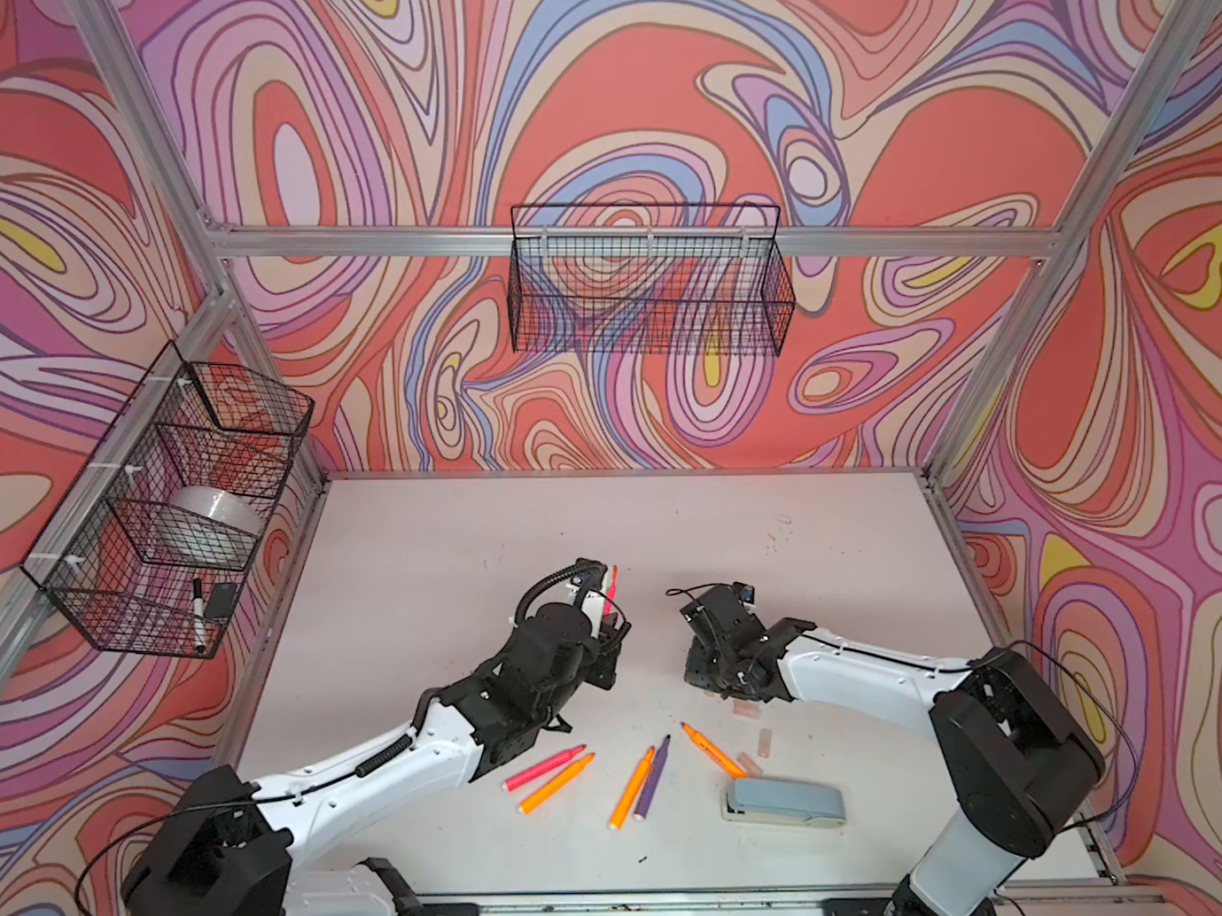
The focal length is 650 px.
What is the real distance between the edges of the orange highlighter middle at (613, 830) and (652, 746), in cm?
12.0
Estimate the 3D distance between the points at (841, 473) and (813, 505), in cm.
12.7
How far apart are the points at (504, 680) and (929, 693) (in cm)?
37.1
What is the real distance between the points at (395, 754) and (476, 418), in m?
0.783
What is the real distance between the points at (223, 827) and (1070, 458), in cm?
110.1
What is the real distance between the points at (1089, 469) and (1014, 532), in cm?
19.2
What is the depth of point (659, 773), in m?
0.869
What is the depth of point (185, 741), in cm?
87.1
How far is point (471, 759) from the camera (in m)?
0.557
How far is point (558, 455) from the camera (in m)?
1.254
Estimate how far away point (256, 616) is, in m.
1.064
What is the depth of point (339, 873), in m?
0.598
